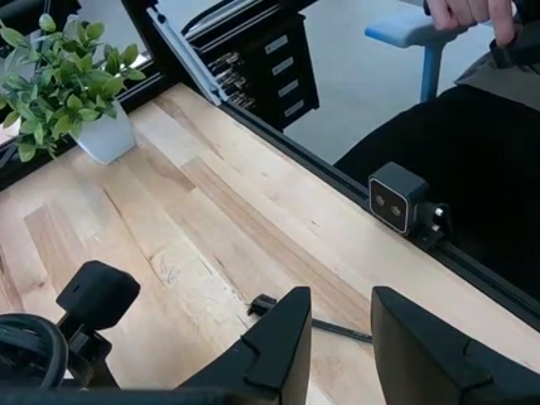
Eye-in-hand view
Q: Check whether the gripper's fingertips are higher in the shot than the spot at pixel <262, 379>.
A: Yes.
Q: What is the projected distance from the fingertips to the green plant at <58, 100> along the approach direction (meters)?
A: 0.350 meters or so.
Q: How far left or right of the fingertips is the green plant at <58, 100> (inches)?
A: Roughly 10.7 inches to the left.
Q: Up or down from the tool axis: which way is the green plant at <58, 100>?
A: The gripper should go up.
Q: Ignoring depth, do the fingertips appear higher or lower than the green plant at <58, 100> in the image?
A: The fingertips are lower in the image.
